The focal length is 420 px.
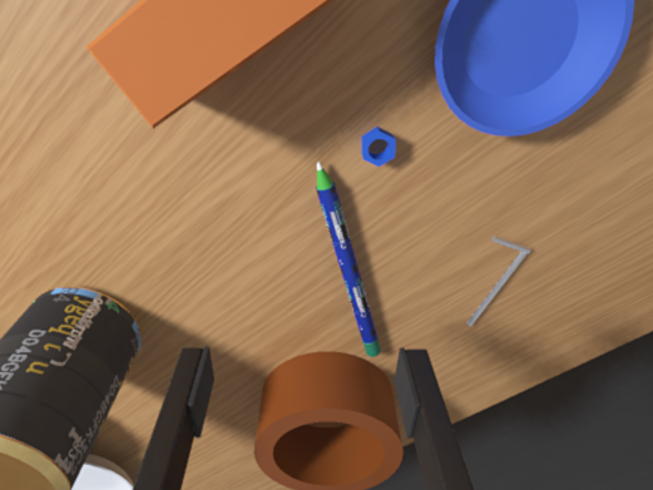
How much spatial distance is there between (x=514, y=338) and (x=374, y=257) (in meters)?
0.122

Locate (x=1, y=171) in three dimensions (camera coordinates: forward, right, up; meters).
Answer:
(0.226, -0.178, 0.040)

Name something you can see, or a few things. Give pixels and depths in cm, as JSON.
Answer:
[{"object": "bowl", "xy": [532, 38], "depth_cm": 19.4}, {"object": "block", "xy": [211, 24], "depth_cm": 14.6}, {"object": "hex key", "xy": [504, 276], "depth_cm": 26.5}, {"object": "pen", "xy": [346, 260], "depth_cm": 24.7}, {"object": "can", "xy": [29, 409], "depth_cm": 19.4}, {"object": "nut", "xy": [382, 156], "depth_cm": 22.0}]

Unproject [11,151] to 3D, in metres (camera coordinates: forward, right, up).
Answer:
(0.220, -0.167, 0.050)

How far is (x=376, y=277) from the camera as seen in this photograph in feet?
0.877

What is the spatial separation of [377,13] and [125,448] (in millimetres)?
385

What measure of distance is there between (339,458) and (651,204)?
0.871ft

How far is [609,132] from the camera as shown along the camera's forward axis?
0.221 metres

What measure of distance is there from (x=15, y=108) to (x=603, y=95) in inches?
11.40

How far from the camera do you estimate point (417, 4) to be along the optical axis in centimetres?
18.9

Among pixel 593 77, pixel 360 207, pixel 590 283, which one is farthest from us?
pixel 590 283

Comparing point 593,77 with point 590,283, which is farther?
point 590,283

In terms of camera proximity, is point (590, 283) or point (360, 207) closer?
point (360, 207)

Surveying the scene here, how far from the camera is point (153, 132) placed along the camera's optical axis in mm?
217

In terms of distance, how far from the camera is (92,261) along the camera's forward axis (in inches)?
10.16

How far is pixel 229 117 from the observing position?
0.700ft

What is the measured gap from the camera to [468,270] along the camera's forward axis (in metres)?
0.265

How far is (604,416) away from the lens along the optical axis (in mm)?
586
